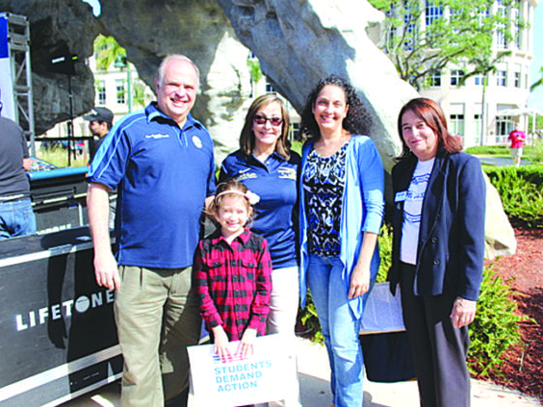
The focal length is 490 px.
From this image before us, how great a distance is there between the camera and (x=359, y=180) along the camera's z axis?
2697 mm

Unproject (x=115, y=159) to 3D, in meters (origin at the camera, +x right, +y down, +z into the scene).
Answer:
(-0.78, -0.22, 2.48)

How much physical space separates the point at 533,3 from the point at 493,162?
38.1 meters

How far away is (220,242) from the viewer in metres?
2.65

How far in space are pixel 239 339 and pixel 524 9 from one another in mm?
54323

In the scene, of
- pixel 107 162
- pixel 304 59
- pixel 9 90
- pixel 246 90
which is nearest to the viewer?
pixel 107 162

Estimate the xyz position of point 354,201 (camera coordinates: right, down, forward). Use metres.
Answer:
(0.46, -0.01, 2.67)

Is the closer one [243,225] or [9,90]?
[243,225]

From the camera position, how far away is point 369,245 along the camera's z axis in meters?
2.65

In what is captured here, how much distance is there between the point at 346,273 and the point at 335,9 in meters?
4.12

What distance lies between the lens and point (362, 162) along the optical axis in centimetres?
269

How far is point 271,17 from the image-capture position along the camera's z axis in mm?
6745

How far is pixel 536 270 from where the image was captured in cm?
549

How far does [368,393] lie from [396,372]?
0.55 meters

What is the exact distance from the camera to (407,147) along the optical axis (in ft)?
9.23

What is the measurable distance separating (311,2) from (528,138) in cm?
4537

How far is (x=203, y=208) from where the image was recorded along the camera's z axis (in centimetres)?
277

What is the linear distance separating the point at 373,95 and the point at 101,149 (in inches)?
136

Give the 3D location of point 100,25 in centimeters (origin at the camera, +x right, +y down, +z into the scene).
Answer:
(-465, -485, 1347)

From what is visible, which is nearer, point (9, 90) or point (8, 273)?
point (8, 273)

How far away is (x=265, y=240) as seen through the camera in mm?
2687

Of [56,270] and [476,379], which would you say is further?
[476,379]

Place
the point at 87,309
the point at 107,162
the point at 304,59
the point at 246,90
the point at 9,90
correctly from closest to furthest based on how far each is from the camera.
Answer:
the point at 107,162, the point at 87,309, the point at 304,59, the point at 9,90, the point at 246,90
